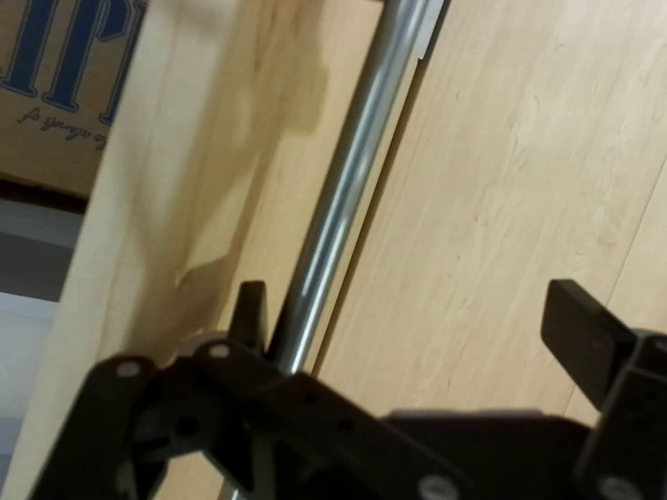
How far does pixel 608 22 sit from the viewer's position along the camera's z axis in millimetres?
561

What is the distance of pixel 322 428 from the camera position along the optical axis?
0.084 meters

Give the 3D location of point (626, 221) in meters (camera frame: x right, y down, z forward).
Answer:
(0.371, -0.036, 0.663)

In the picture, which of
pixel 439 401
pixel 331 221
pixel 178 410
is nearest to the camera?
pixel 178 410

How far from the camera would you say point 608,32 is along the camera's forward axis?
0.565 m

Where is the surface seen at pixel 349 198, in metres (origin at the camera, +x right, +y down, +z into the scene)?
(0.004, -0.014, 0.139)

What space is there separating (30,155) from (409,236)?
329 millimetres

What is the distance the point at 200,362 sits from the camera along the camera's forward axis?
110 mm

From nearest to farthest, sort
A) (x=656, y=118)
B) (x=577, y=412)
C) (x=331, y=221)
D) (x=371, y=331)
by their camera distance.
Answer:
(x=331, y=221)
(x=371, y=331)
(x=656, y=118)
(x=577, y=412)

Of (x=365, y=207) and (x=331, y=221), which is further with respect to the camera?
(x=365, y=207)

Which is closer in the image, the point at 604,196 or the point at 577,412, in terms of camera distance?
the point at 604,196

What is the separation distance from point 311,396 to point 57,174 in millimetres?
347

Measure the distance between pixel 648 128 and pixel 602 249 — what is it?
0.157 metres

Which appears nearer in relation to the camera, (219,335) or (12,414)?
(219,335)

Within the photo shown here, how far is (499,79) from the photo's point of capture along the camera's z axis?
50.8 cm

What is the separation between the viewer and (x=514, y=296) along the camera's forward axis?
59.7 cm

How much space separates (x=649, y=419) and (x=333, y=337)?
40.5 cm

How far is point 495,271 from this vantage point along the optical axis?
1.875ft

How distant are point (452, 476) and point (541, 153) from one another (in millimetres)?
548

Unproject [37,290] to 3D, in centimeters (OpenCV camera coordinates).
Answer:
(-26.9, 3.7, 45.3)

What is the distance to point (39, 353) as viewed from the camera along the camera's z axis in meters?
0.499

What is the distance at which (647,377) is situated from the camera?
0.101 m
